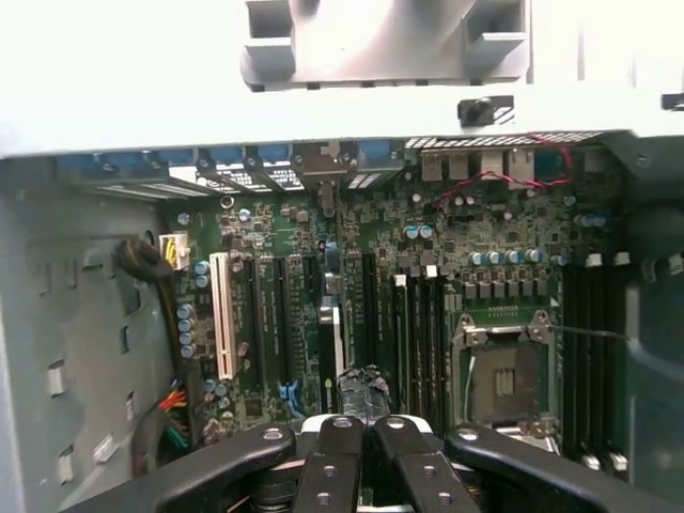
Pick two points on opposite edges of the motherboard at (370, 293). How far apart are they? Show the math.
Real size ≈ 27.6 cm
Edges: (177, 301), (564, 286)
Apparent size = √((564 − 177)² + (301 − 286)²) = 387 px
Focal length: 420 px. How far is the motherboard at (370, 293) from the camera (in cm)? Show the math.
Depth = focal length × real size / apparent size = 420 × 27.6 / 387 = 30.0 cm
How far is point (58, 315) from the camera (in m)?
0.180
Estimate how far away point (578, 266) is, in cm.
29.7
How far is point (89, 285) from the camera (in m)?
0.204
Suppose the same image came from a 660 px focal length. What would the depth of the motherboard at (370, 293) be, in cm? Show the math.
Depth = focal length × real size / apparent size = 660 × 27.6 / 387 = 47.1 cm
